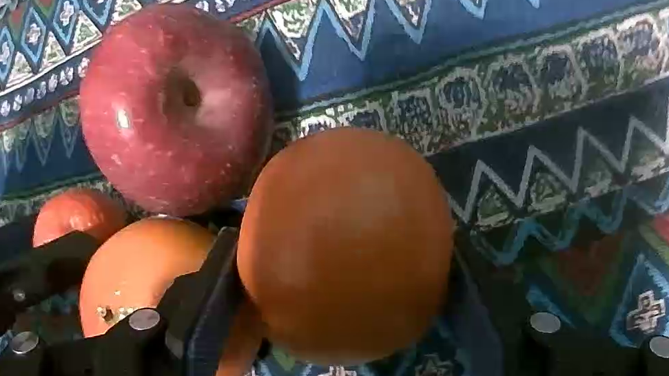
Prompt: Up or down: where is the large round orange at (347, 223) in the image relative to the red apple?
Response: down

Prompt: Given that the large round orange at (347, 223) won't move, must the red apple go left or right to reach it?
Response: right

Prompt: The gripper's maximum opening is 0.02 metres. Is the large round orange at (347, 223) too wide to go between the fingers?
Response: yep

